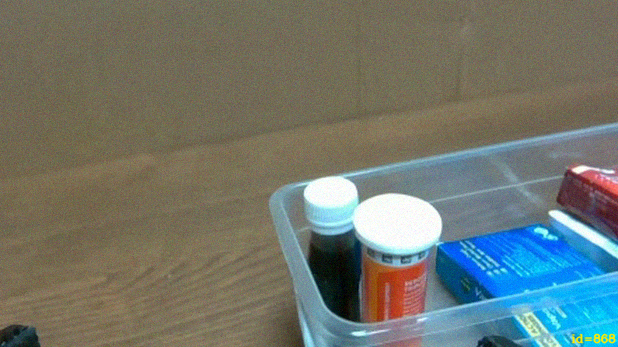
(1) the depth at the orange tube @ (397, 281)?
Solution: 18 cm.
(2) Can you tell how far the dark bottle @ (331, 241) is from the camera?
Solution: 25 cm.
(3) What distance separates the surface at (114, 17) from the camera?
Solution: 51 cm.
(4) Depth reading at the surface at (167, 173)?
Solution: 54 cm.
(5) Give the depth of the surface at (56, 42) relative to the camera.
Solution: 51 cm.
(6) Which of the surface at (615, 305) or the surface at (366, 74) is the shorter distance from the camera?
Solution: The surface at (615, 305).
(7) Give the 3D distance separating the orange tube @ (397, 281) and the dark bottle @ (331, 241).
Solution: 7 cm.
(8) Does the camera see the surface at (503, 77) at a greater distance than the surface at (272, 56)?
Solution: Yes.
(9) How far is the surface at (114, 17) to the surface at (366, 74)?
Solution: 33 cm.
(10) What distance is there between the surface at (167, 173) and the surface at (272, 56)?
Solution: 20 cm.
